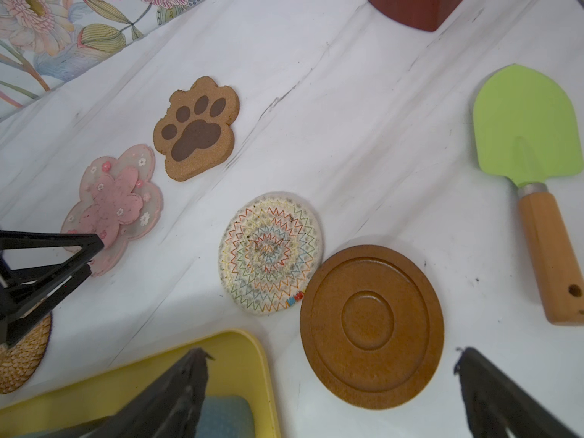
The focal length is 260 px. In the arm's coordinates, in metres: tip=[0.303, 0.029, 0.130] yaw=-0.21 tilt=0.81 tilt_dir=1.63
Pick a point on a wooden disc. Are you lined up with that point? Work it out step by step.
Wooden disc: pixel (371, 309)
Going straight down, the gripper lands at: (367, 330)
Error right in the picture: about 0.003 m
Error up in the picture: about 0.014 m
Picture right, in the arm's axes = (cos(yaw), sin(yaw)) = (cos(-0.21), sin(-0.21)) = (0.978, -0.208)
Picture up, in the arm's axes = (-sin(yaw), cos(yaw)) = (0.208, 0.978)
Move = error right * picture right + error up * picture up = 0.003 * (0.978, -0.208) + 0.014 * (0.208, 0.978) = (0.006, 0.013) m
Goal = tip + move = (0.303, 0.029) + (0.006, 0.013) = (0.309, 0.042) m
Distance to move = sqrt(0.006^2 + 0.013^2) = 0.014 m
Lined up (within 0.02 m)? 0.014 < 0.02, so yes
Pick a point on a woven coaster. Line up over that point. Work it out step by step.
Woven coaster: pixel (271, 244)
Going straight down, the gripper lands at: (367, 330)
Error right in the picture: about -0.085 m
Error up in the picture: about 0.069 m
Picture right, in the arm's axes = (cos(yaw), sin(yaw)) = (cos(-0.21), sin(-0.21)) = (0.978, -0.208)
Picture up, in the arm's axes = (-sin(yaw), cos(yaw)) = (0.208, 0.978)
Move = error right * picture right + error up * picture up = -0.085 * (0.978, -0.208) + 0.069 * (0.208, 0.978) = (-0.069, 0.085) m
Goal = tip + move = (0.303, 0.029) + (-0.069, 0.085) = (0.234, 0.114) m
Distance to move = sqrt((-0.069)^2 + 0.085^2) = 0.109 m
Lined up to begin with (within 0.02 m)? 0.109 >= 0.02, so no
